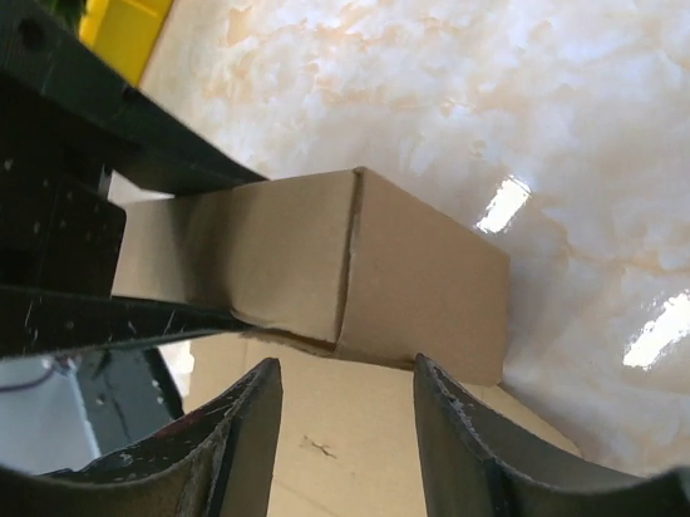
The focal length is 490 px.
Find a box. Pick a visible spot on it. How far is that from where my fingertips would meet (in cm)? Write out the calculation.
Where the fingertips would meet: at (347, 369), depth ≈ 14.9 cm
Box: at (348, 267), depth ≈ 13.6 cm
Ahead = object depth − fingertip depth = 13.6 − 14.9 = -1.3 cm
Right of the fingertips ≈ 0.0 cm
Down from the fingertips ≈ -3.0 cm
Straight-line distance = √(ahead² + right² + down²) = √((-1.3)² + 0.0² + (-3.0)²) = 3.3 cm
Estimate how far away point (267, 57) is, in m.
0.33
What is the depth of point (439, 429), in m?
0.10
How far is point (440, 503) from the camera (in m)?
0.10
